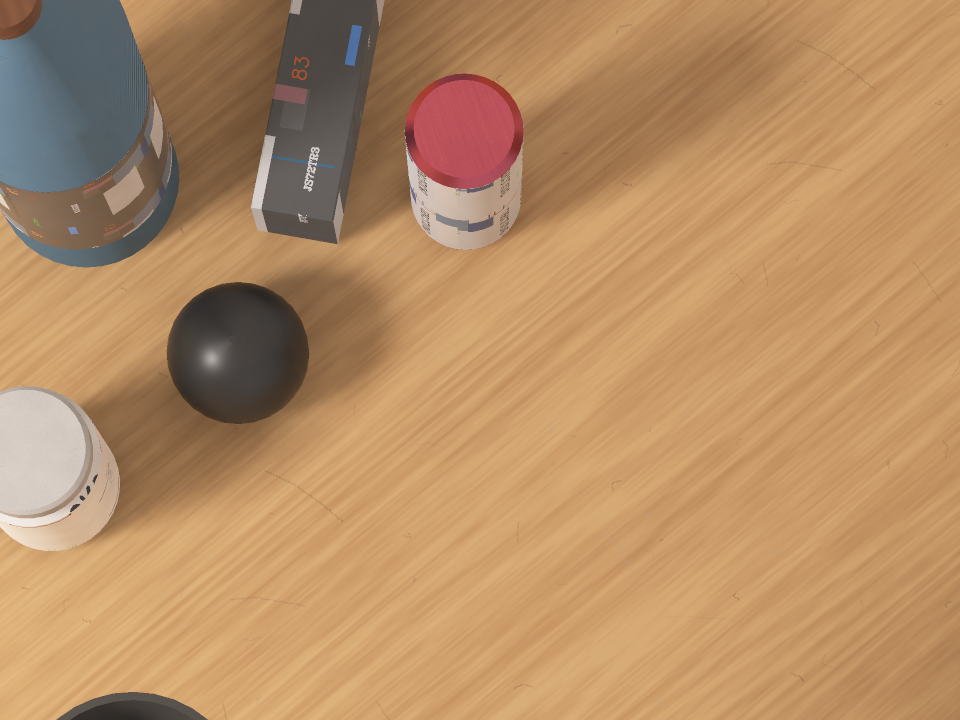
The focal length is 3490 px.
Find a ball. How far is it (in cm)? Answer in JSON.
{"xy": [237, 353], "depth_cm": 160.3}
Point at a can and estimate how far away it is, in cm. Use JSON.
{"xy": [465, 160], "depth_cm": 155.0}
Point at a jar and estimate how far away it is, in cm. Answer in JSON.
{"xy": [52, 471], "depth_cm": 154.9}
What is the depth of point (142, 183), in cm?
158.9
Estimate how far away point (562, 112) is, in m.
1.692
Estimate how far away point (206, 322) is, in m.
1.608
